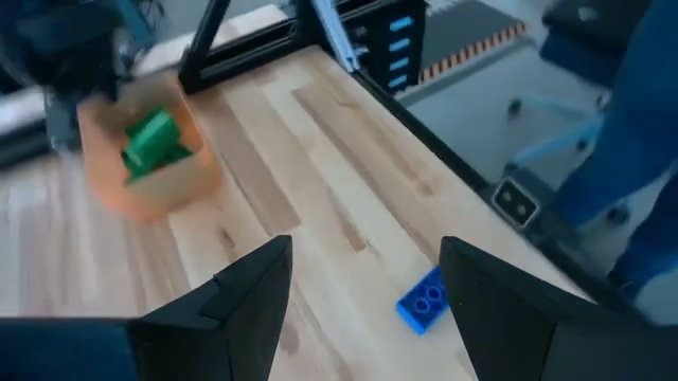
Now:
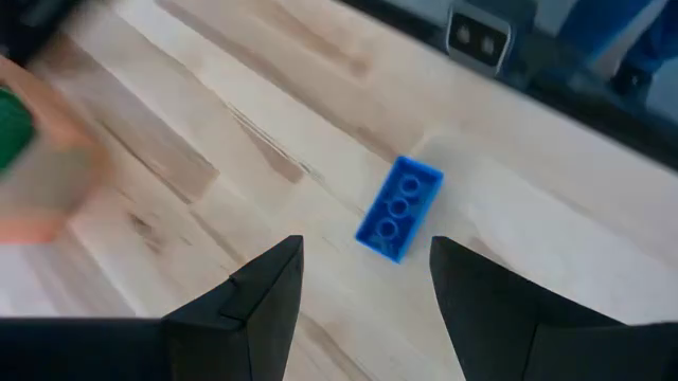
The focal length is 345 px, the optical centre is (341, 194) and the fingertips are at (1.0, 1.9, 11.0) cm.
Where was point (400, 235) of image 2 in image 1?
[430, 313]
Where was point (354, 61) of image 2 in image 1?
[424, 185]
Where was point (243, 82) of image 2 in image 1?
[339, 168]
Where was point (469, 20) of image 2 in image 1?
[514, 189]
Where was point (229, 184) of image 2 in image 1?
[306, 234]
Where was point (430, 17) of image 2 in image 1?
[484, 176]
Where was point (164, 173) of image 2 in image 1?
[259, 208]
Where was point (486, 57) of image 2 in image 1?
[518, 216]
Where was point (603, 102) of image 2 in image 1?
[595, 279]
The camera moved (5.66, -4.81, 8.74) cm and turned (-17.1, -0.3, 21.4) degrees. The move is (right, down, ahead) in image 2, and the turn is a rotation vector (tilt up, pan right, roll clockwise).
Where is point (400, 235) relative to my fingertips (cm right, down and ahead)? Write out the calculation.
Same point in image 1: (430, 313)
Lens distortion: small
Without the rotation = (430, 313) rotated by (17.1, 0.3, -21.4) degrees = (446, 169)
Disparity in y = 169 − 235 = -66 px
Pixels from centre = 169 − 194 = -25 px
Depth = (focal length × move down − pixels from centre × move ahead) / disparity = (345 × (-4.81) − (-25) × 8.74) / (-66) = (-1659.45 − (-218.5)) / (-66) = -1440.95 / (-66) = 21.8 cm
Right of the camera = (x − centre x) × depth / focal length = (400 − 341) × 21.8 / 345 = 3.7 cm
Down from the camera = (y − centre y) × depth / focal length = (235 − 194) × 21.8 / 345 = 2.6 cm
From the fingertips = (right, down, depth) − fingertips = (3.7, 2.6, 21.8) − (1.0, 1.9, 11.0) = (2.7, 0.7, 10.8) cm
Between the fingers? no
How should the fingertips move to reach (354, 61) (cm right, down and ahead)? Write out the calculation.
Same point in image 1: (424, 185)
Lens distortion: small
Without the rotation = (424, 185) rotated by (17.1, 0.3, -21.4) degrees = (402, 47)
Disparity in x = 402 − 354 = 48 px
Pixels from centre = 402 − 341 = 61 px
Depth = (focal length × move right − pixels from centre × move ahead) / disparity = (345 × 5.66 − 61 × 8.74) / 48 = (1952.7 − 533.14) / 48 = 1419.56 / 48 = 29.6 cm
Right of the camera = (x − centre x) × depth / focal length = (354 − 341) × 29.6 / 345 = 1.1 cm
Down from the camera = (y − centre y) × depth / focal length = (61 − 194) × 29.6 / 345 = -11.4 cm
From the fingertips = (right, down, depth) − fingertips = (1.1, -11.4, 29.6) − (1.0, 1.9, 11.0) = (0.1, -13.3, 18.6) cm
Between the fingers? no
